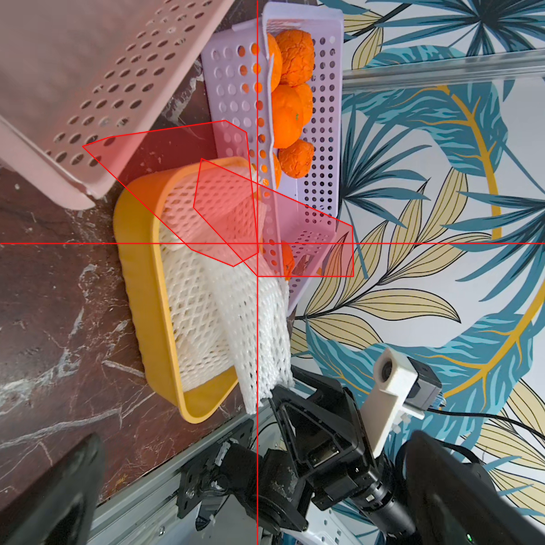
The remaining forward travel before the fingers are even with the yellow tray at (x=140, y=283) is 0.162 meters.
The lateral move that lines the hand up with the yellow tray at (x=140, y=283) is 0.095 meters to the left.
